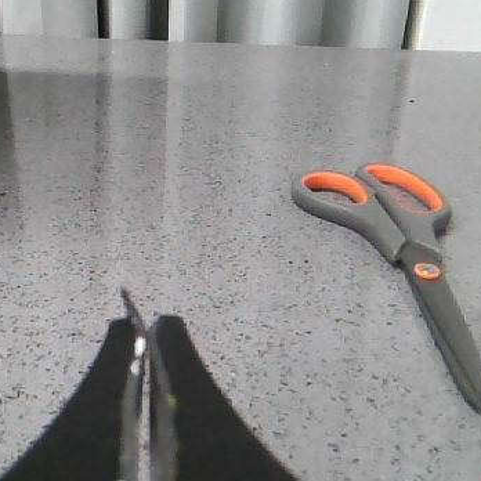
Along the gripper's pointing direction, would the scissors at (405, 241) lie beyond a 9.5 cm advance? yes
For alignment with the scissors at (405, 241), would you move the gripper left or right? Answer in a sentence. With the gripper as reference, the scissors at (405, 241) sits to the right.
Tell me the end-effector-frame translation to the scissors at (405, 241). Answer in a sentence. It's 12.2 cm right, 6.9 cm down and 19.0 cm forward in the gripper's frame.
